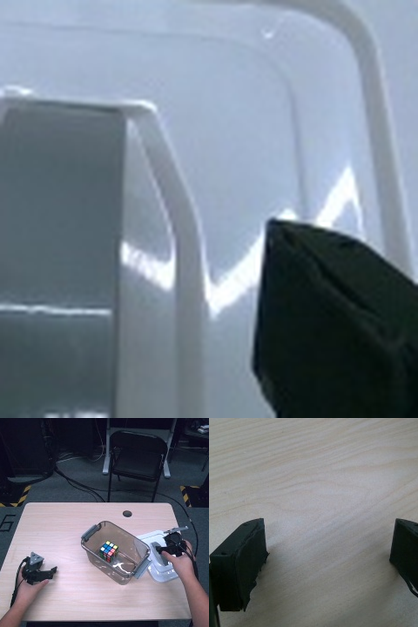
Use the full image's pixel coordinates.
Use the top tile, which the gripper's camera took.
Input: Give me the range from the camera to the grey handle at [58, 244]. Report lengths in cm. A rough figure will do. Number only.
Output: 13
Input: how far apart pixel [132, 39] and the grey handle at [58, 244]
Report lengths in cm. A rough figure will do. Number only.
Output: 8
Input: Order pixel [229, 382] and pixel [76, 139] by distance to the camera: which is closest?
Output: pixel [76, 139]
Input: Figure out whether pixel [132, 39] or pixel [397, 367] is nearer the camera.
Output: pixel [397, 367]
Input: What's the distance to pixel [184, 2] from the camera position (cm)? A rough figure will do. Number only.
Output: 20
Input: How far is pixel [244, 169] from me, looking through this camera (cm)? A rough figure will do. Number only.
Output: 19
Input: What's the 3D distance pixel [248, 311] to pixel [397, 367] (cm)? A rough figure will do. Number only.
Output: 10
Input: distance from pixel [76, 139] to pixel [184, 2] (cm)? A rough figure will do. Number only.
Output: 7
